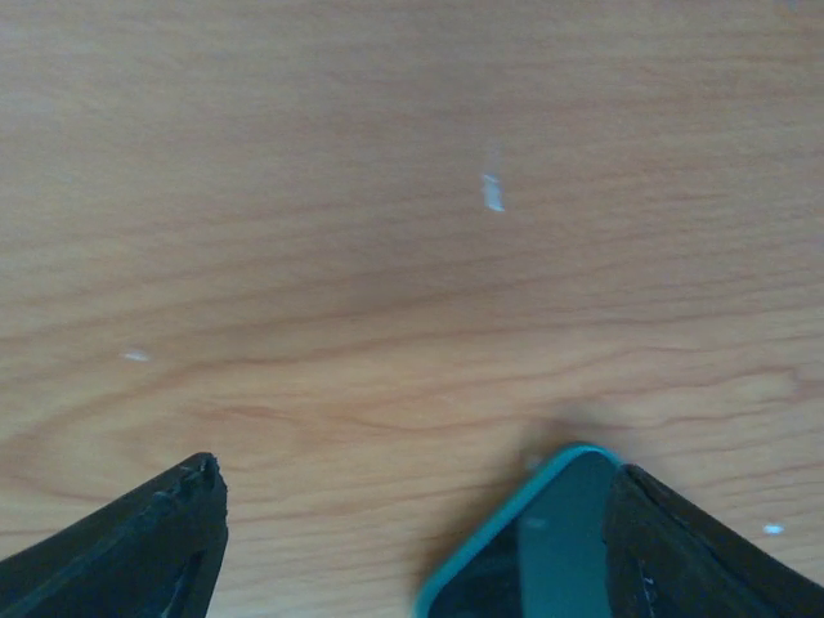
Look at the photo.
Query: Shift needed to aim at the teal-rimmed dark phone at column 547, row 547, excluding any forward motion, in metres? Count left and down as positive.
Result: (-0.036, +0.049)
Query: From the fingertips, how far forward (along the gripper axis) is the teal-rimmed dark phone at column 547, row 547, in metres?
Result: 0.022
